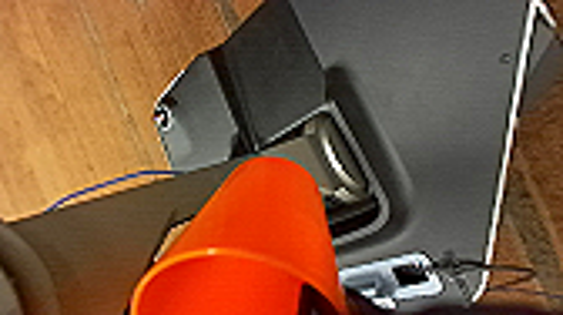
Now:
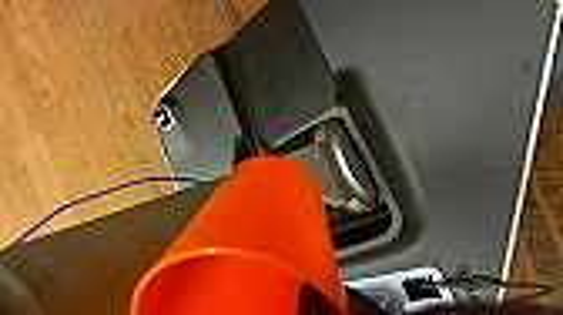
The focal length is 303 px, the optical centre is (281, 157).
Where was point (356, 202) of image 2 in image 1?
[346, 192]
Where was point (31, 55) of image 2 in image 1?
[36, 61]
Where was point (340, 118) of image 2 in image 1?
[329, 113]
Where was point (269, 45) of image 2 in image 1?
[263, 45]
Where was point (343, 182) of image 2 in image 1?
[333, 175]
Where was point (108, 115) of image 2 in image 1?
[112, 118]
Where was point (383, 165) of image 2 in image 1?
[373, 159]
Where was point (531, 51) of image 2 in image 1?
[507, 45]
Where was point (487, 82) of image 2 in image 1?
[467, 75]
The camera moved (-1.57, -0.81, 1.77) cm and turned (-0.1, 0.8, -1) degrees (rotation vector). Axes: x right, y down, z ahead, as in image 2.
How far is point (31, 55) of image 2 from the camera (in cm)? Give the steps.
Match in image 1: (36, 61)
Lens distortion: small
Corrected for the turn = (36, 61) rotated by (0.1, -0.8, 1) degrees = (31, 55)
Parallax in x = 31 - 31 = 0 px, too small to triangulate
Estimated depth ≈ 143.9 cm
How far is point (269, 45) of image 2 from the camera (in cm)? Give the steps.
Match in image 1: (263, 45)
Lens distortion: small
Corrected for the turn = (263, 45) rotated by (0.1, -0.8, 1) degrees = (261, 44)
Parallax in x = 261 - 269 = -8 px, too small to triangulate
Estimated depth ≈ 51.9 cm
